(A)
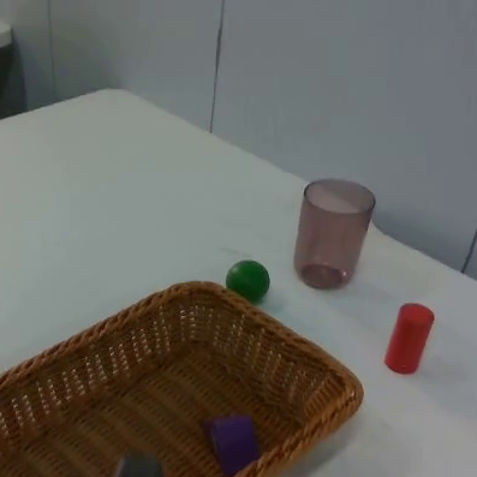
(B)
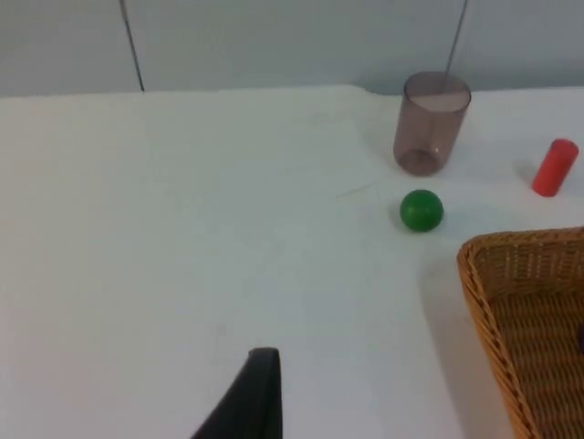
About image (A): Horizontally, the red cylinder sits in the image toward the right.
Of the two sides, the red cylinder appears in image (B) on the right.
